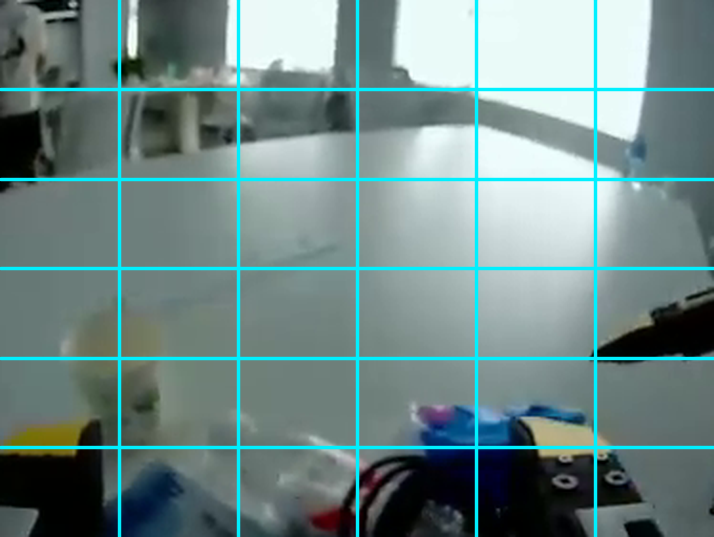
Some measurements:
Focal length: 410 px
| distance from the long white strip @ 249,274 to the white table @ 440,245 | 11 inches |
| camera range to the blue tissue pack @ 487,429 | 10 inches |
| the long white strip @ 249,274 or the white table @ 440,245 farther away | the white table |
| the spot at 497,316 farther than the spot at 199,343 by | 4 inches |
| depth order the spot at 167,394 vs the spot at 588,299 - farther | the spot at 588,299 |
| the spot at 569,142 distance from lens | 79 inches |
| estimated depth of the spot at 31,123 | 60 inches |
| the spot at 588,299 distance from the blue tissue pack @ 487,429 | 13 inches |
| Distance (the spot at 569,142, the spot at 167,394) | 93 inches |
